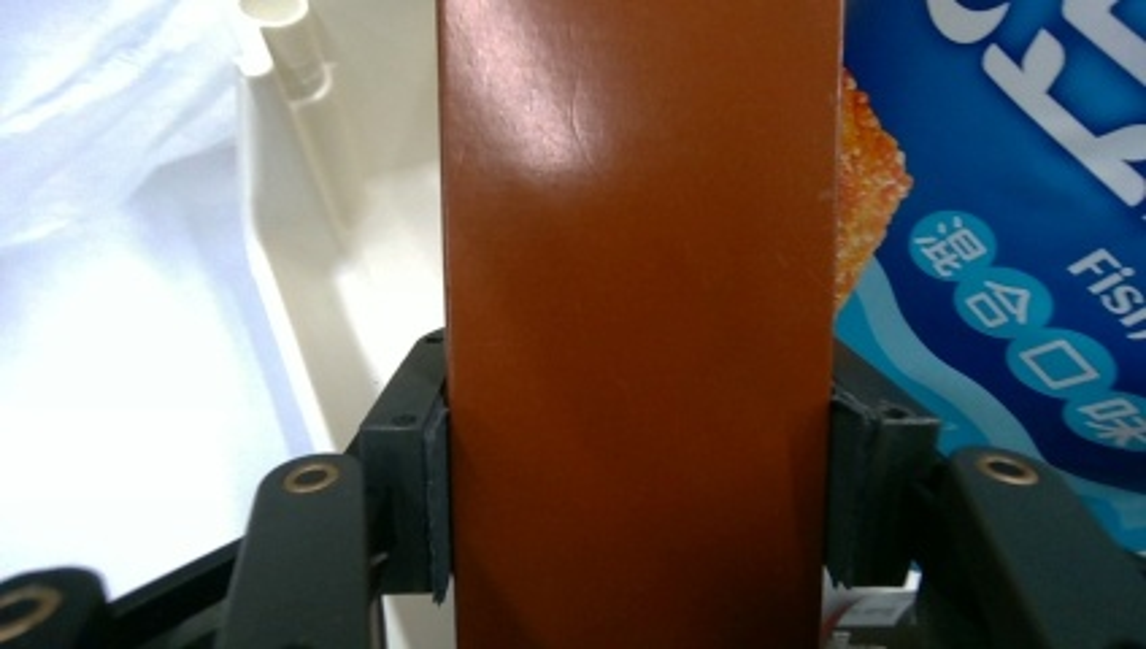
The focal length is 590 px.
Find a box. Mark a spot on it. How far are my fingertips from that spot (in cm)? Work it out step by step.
Where the fingertips would meet: at (618, 359), depth ≈ 11.2 cm
Box: at (636, 309), depth ≈ 7.4 cm
Forward = object depth − fingertip depth = 7.4 − 11.2 = -3.8 cm
Right of the fingertips ≈ -0.1 cm
Down from the fingertips ≈ -0.8 cm
Total distance = √(forward² + right² + down²) = √((-3.8)² + (-0.1)² + (-0.8)²) = 3.9 cm
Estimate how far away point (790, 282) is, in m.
0.073
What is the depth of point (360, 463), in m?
0.069
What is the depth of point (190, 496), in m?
0.169
